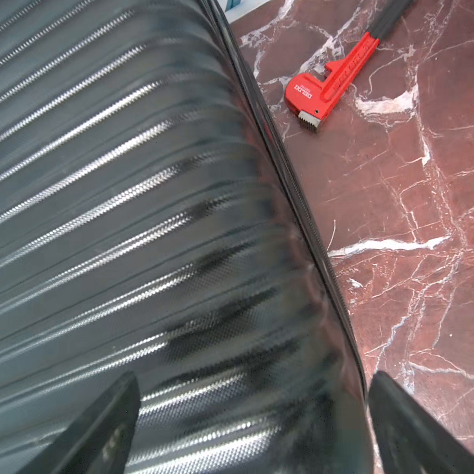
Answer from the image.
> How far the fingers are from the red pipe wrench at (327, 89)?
Approximately 31.0 centimetres.
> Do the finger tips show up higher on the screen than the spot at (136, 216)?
No.
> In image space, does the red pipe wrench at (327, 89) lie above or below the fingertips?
Above.
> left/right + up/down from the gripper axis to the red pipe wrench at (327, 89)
8.4 centimetres right, 9.0 centimetres up.
